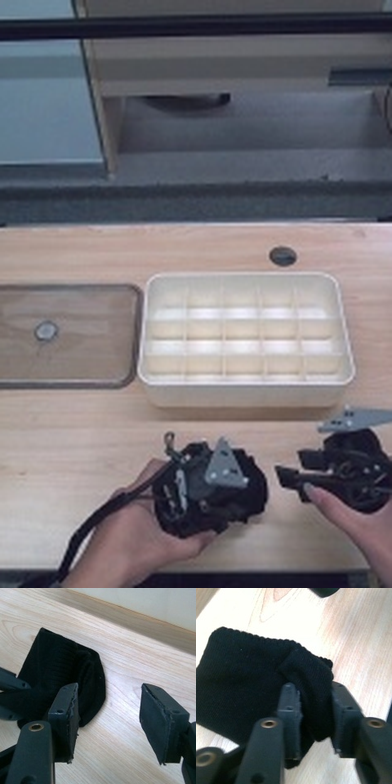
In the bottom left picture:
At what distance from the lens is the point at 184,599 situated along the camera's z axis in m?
0.142

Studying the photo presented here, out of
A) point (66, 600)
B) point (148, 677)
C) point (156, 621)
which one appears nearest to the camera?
point (148, 677)

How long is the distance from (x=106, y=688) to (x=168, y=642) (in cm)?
7.8

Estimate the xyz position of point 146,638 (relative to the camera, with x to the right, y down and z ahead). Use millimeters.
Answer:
(51, -50, 188)

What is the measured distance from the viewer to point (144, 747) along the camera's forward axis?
0.148 meters

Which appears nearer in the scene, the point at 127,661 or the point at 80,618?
the point at 127,661

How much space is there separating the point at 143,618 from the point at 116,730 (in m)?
0.127

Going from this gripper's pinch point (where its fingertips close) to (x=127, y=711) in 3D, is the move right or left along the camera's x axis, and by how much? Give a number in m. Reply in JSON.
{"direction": "right", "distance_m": 0.021}

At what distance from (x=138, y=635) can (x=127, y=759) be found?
125 millimetres

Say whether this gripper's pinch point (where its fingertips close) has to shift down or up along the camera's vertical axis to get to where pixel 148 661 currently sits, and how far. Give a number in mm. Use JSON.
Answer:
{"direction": "up", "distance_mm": 32}

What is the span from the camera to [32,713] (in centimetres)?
14.4

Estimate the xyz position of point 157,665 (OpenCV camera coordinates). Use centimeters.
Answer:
(5.8, -2.0, 17.4)

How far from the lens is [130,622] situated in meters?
0.202

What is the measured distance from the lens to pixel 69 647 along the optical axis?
0.536 ft

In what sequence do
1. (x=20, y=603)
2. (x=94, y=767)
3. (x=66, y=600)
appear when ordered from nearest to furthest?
(x=94, y=767), (x=66, y=600), (x=20, y=603)

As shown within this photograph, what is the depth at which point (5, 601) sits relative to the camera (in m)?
0.283

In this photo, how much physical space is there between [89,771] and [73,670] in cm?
9.2

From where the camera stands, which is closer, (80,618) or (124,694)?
(124,694)

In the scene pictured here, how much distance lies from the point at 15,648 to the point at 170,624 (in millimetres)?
192

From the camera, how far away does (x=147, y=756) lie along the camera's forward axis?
0.473 feet

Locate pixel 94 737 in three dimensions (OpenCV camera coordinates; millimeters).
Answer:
(-3, 47, 161)

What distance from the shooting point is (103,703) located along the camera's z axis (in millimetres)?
170

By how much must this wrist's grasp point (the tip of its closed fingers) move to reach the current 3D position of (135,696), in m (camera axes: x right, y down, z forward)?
(0.029, 0.001, 0.054)

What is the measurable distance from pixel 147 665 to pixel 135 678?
0.060ft

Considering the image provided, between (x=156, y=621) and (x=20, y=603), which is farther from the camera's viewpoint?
(x=20, y=603)

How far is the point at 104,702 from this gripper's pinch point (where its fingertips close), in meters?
0.060

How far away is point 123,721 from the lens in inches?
6.30
